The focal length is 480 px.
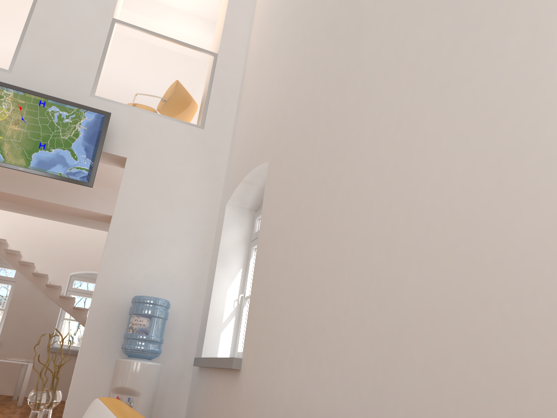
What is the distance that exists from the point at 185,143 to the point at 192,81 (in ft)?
2.78

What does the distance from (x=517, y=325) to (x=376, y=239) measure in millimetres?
878

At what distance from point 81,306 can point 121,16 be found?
7.53m

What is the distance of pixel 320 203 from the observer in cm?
288

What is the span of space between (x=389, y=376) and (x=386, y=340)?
142mm

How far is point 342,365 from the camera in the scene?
87.4 inches

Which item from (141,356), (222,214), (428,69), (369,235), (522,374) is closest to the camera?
(522,374)

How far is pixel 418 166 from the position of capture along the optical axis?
2021 millimetres

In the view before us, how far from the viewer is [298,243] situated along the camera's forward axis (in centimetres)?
306

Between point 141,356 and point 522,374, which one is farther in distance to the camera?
point 141,356

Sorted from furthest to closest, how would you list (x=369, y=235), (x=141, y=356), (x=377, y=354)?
(x=141, y=356) > (x=369, y=235) > (x=377, y=354)

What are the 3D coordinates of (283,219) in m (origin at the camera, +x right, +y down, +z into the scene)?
(0.03, 0.07, 3.45)

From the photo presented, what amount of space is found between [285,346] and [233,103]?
3855 mm

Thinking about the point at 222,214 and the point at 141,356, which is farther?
the point at 222,214

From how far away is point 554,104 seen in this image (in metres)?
1.43

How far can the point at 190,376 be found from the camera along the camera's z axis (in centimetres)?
495

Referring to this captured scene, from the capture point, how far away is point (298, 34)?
4.17m

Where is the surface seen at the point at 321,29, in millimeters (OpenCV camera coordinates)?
(321, -1353, 3632)

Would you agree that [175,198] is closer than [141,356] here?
No

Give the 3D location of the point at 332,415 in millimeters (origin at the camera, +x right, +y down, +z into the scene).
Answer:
(245, 940, 2203)

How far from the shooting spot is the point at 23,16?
5.36 metres

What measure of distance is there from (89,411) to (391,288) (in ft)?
6.29

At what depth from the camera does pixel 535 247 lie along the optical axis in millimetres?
1378
